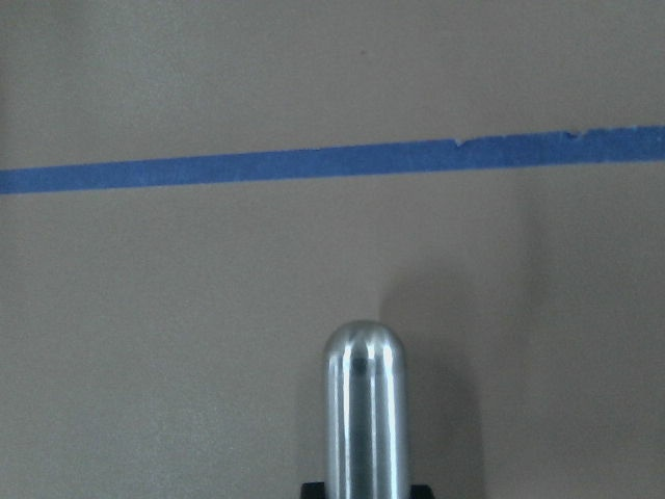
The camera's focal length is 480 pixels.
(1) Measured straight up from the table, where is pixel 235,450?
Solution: 0.0 cm.
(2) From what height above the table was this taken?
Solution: 15.5 cm.
